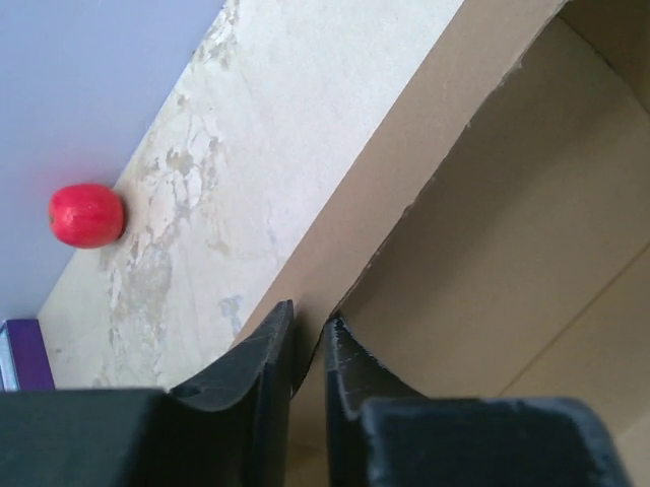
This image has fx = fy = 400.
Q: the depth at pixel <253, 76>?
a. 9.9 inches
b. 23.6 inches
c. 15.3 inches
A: c
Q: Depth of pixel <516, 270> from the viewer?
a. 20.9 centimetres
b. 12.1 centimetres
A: a
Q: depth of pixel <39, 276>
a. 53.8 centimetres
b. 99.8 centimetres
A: a
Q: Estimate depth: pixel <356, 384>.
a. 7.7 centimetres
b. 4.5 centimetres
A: a
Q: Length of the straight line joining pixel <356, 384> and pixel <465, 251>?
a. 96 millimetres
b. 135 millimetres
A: b
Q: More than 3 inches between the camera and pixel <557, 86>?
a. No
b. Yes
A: b
